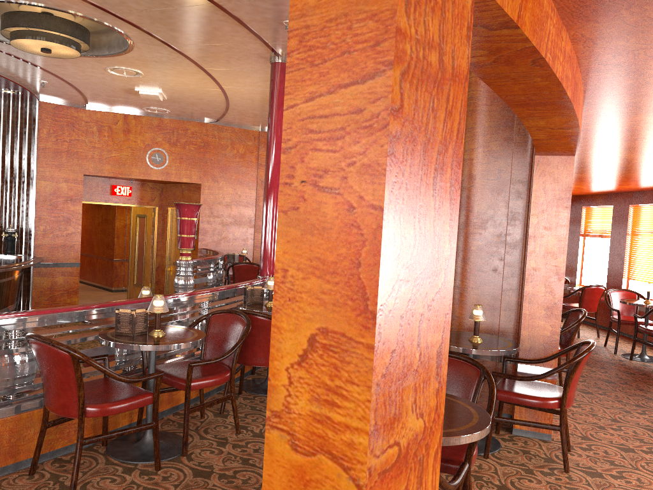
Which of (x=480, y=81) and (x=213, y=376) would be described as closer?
(x=213, y=376)

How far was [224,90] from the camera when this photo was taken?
25.5 feet

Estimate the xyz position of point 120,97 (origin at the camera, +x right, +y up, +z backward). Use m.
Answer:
(-3.17, 2.39, -8.70)

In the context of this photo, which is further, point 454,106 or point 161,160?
point 161,160

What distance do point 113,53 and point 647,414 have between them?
644 cm

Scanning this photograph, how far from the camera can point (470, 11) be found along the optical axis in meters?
1.28

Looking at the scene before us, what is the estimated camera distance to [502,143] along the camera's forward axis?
447 centimetres

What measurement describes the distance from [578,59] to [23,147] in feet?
29.3

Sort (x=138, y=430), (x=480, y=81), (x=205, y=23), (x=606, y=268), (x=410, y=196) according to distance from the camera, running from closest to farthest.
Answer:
(x=410, y=196) < (x=138, y=430) < (x=480, y=81) < (x=205, y=23) < (x=606, y=268)

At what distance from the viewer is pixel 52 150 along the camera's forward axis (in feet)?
30.6

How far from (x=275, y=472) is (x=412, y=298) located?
0.48 m

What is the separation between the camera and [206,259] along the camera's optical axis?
804 centimetres

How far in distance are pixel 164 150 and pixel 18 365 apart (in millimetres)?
7476

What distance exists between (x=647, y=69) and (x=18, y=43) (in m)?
5.48

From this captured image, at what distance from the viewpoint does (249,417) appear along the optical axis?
13.8 feet

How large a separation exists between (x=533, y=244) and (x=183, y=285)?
480cm

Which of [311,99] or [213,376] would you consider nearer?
[311,99]

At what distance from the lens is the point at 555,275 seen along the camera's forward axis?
13.3 ft

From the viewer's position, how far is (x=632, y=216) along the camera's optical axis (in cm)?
885

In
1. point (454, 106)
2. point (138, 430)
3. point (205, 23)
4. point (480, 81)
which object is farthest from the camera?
point (205, 23)

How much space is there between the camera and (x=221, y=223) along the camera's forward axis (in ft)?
34.8

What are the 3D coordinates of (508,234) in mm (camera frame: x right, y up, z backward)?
(1438, 145, -4467)

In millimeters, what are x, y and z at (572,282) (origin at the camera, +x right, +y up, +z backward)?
(4486, -549, -10320)
